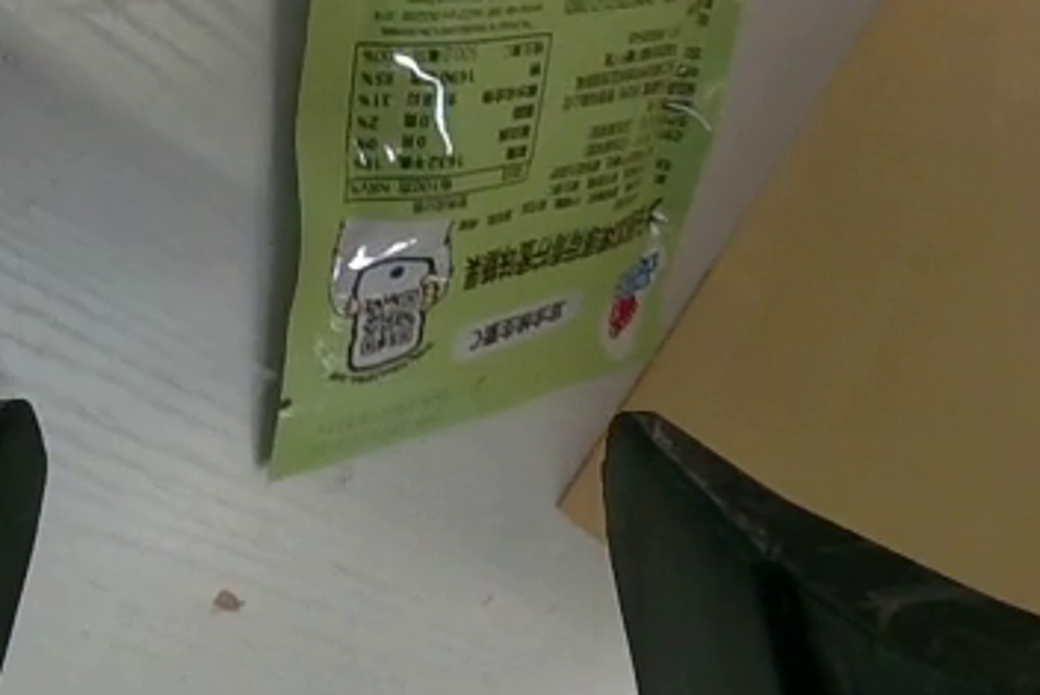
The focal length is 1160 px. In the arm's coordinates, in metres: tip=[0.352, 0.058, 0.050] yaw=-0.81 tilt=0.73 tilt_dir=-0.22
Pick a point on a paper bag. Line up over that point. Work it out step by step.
Paper bag: pixel (1003, 297)
Where the gripper would land: (190, 330)
Offset right in the image ~ 0.130 m
Offset up in the image ~ -0.011 m (measured parallel to the ground, though from here the point appears above the landing spot)
Image right, in the arm's axes = (cos(yaw), sin(yaw)) = (cos(-0.81), sin(-0.81)) = (0.689, -0.724)
Image up, in the arm's axes = (-sin(yaw), cos(yaw)) = (0.724, 0.689)
Move = offset right * image right + offset up * image up = 0.130 * (0.689, -0.724) + (-0.011) * (0.724, 0.689) = (0.082, -0.102) m
New position = tip + move = (0.352, 0.058) + (0.082, -0.102) = (0.434, -0.044) m
Length of the move = sqrt(0.082**2 + (-0.102)**2) = 0.131 m
Lined up to begin with (within 0.02 m)? 0.131 >= 0.02, so no
